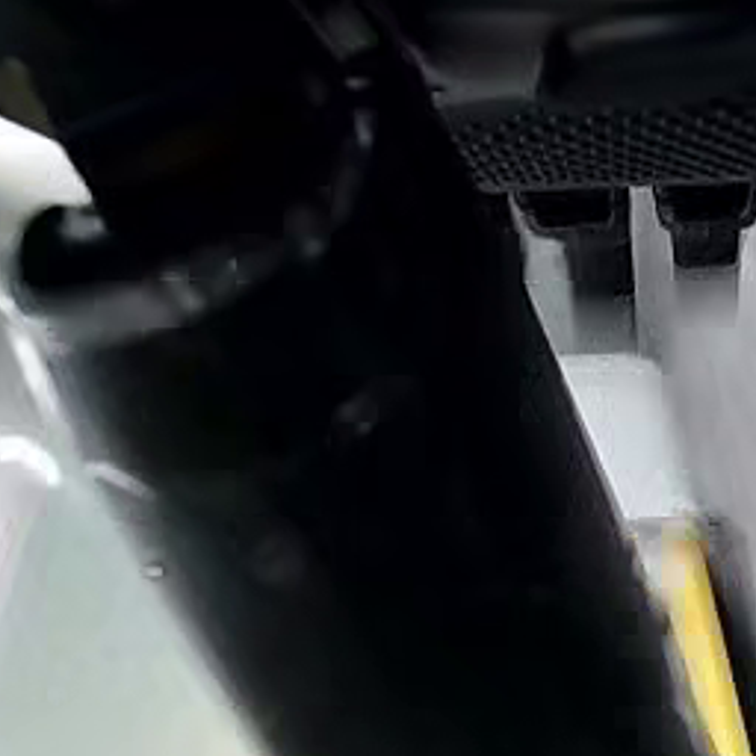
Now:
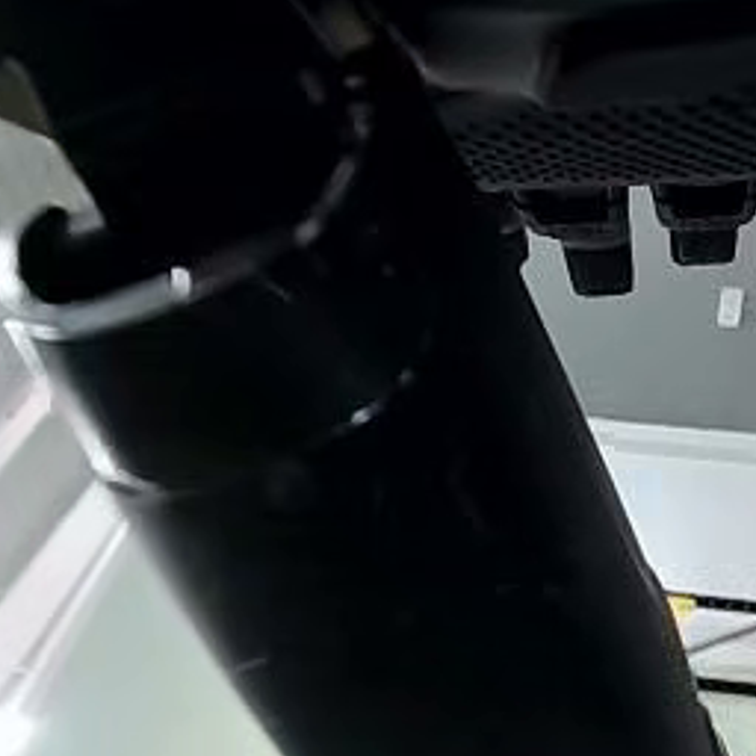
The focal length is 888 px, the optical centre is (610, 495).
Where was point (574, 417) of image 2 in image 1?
on the gripper
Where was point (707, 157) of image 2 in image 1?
on the gripper
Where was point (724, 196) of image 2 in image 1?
on the gripper
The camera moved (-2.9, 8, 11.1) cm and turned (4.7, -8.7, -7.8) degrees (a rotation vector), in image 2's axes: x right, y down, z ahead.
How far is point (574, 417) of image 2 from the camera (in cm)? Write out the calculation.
Same point in image 1: it moves with the camera, so can't triangulate
Depth ≈ 6.4 cm
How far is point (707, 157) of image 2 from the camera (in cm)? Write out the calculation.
Same point in image 1: it moves with the camera, so can't triangulate
Depth ≈ 7.2 cm
